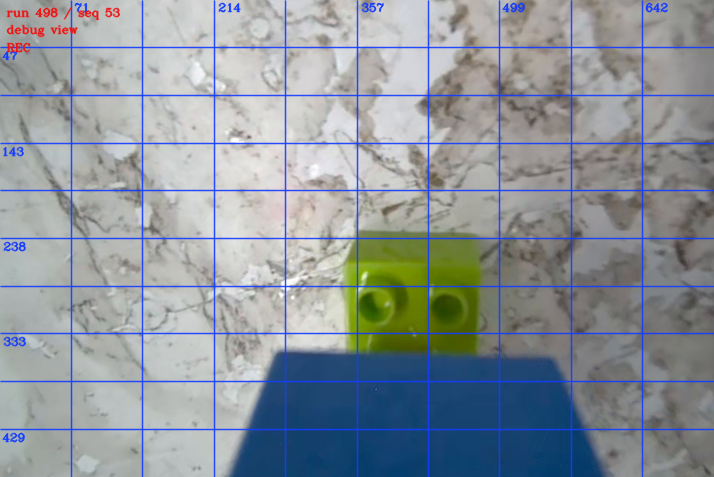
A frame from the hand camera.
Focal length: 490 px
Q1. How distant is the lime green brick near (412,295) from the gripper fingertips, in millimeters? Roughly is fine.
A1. 32 mm

